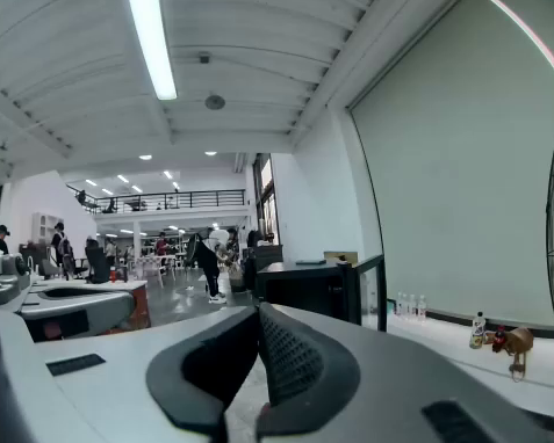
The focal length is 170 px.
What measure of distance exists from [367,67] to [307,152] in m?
1.416

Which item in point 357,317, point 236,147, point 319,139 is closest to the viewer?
point 357,317

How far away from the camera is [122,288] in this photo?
5.338 ft

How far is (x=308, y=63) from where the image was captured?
1559mm

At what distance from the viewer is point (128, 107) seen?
5.072 ft

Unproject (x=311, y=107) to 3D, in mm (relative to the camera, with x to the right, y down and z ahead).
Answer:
(508, -1565, 2153)

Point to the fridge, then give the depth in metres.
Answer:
(303, 284), 0.797 metres

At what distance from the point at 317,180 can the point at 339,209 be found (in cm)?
60.5

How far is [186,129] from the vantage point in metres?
2.319

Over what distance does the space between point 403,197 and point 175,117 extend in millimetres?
2925

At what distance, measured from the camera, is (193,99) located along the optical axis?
70.39 inches

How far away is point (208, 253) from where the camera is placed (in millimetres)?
2857

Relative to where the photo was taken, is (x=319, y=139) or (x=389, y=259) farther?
(x=319, y=139)

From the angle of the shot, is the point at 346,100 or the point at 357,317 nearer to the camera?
the point at 357,317

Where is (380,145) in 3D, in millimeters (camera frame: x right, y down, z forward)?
(1063, -757, 1589)

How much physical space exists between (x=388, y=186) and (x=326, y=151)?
89.0 centimetres

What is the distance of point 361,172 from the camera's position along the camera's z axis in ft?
5.786

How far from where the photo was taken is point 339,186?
1933 millimetres
